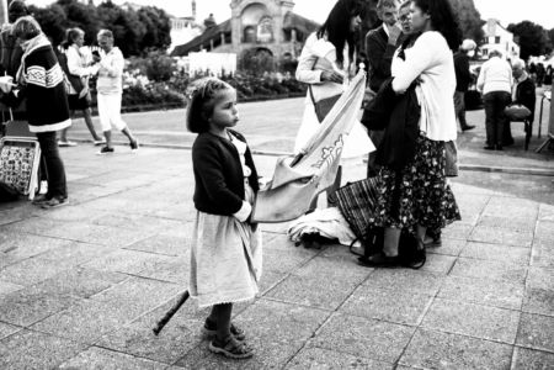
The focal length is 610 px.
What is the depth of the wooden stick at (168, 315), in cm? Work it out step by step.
Edge pixels: (188, 291), (153, 333)
True size ≈ 28.7 cm
Size in pixels = √((188 − 153)² + (333 − 291)²) = 55 px
Distance = focal length × true size ÷ size in pixels = 610 × 28.7 ÷ 55 = 318.3 cm
